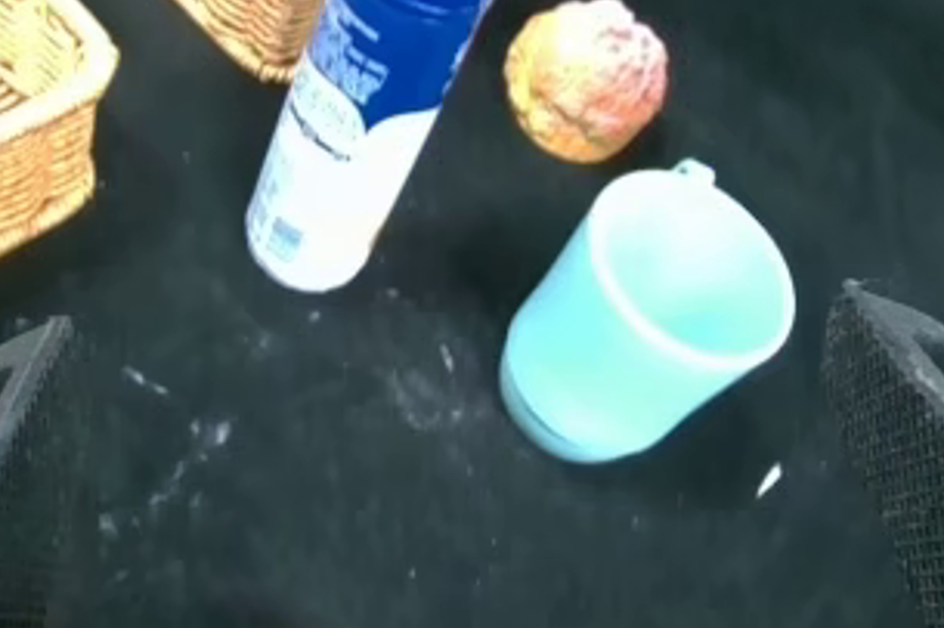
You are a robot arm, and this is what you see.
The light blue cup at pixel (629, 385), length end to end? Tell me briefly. Around 0.113m long.
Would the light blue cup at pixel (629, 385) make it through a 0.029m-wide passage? No
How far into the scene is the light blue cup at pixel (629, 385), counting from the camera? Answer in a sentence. Its depth is about 0.347m.
